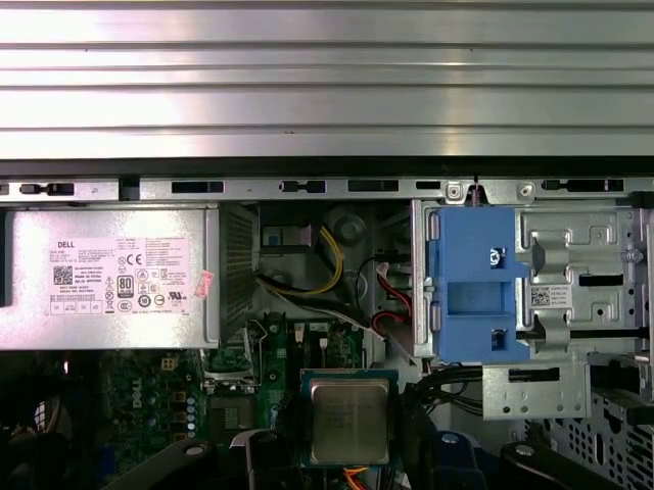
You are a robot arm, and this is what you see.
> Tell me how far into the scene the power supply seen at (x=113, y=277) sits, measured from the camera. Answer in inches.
8.7 in.
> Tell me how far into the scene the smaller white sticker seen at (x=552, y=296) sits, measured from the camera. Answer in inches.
8.7 in.
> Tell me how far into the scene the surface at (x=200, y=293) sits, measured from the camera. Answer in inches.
8.7 in.
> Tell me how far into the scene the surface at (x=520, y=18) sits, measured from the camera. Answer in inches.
8.1 in.
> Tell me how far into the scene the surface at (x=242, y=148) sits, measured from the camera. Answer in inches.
7.9 in.
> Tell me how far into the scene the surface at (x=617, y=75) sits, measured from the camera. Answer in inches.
8.2 in.
